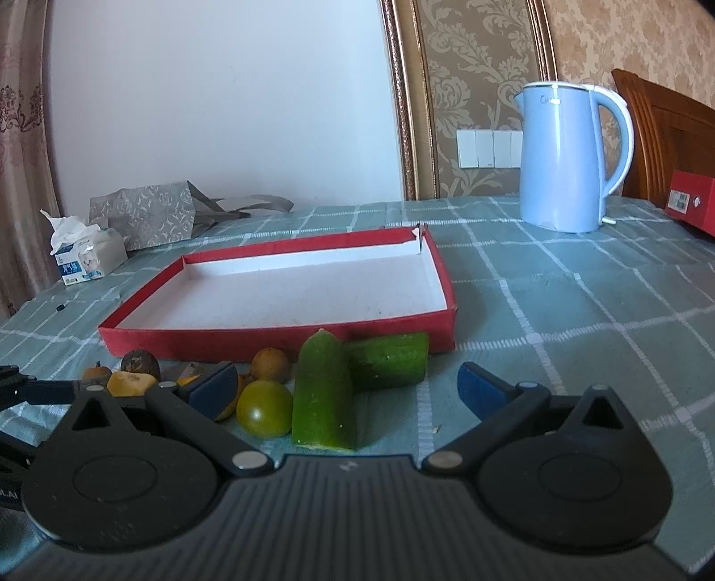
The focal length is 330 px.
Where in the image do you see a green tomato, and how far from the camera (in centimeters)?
(263, 406), 16.7 centimeters

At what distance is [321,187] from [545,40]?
71.2 cm

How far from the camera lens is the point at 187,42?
68.6 cm

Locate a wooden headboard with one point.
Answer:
(666, 130)

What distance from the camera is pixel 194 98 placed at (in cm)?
76.1

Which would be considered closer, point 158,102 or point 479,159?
point 479,159

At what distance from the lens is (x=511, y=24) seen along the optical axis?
533 mm

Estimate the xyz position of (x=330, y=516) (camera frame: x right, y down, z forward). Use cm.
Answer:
(-0.3, 3.6, 4.2)

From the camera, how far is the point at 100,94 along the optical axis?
75.0 cm

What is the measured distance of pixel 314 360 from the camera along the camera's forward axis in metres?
0.177

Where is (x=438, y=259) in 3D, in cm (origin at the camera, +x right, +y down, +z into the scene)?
(8.2, -2.2, 29.2)

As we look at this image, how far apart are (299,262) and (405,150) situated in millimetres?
436

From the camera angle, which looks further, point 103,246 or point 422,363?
point 103,246

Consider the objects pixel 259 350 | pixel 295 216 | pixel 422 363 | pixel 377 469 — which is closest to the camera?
pixel 377 469

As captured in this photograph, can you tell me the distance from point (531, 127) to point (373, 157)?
442mm

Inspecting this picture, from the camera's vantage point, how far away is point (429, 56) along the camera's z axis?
0.601 metres

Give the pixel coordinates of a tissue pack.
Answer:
(86, 256)

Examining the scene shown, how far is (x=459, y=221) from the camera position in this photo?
1.669 feet

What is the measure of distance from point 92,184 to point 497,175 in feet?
4.176

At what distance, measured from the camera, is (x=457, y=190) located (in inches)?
28.55
